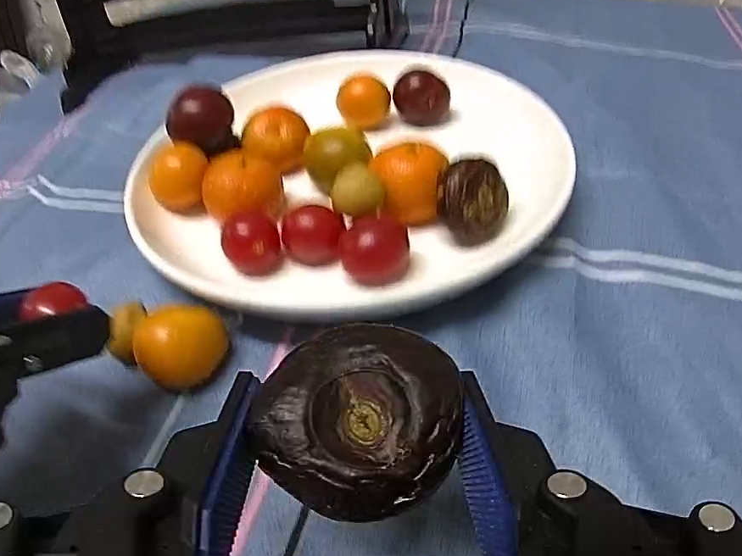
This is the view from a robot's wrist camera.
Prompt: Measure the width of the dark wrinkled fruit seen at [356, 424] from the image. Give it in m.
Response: approx. 0.042 metres

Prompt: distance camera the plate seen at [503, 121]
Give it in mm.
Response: approx. 320 millimetres

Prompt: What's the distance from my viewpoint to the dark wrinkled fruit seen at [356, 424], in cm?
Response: approx. 10.0 centimetres

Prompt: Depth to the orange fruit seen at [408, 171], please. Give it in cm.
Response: approx. 25.3 centimetres

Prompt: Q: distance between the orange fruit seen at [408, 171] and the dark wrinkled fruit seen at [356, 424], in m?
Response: approx. 0.172 metres

